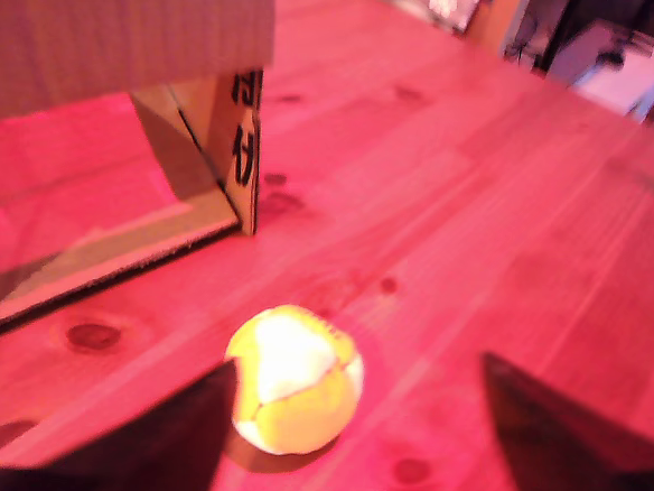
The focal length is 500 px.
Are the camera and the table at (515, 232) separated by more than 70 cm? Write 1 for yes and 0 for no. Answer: 0
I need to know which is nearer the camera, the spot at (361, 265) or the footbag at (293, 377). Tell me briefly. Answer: The footbag at (293, 377) is closer.
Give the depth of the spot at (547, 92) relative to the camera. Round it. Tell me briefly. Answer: Somewhere near 48 cm.
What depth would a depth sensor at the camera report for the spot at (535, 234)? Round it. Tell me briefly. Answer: 33 cm from the camera.
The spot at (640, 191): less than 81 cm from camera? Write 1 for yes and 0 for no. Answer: 1
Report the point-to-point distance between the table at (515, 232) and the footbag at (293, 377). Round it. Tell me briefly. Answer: That's roughly 20 cm.
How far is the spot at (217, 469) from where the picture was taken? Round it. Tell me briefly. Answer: Looks like 11 cm.
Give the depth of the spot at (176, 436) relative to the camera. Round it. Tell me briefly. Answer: The spot at (176, 436) sits about 9 cm away.
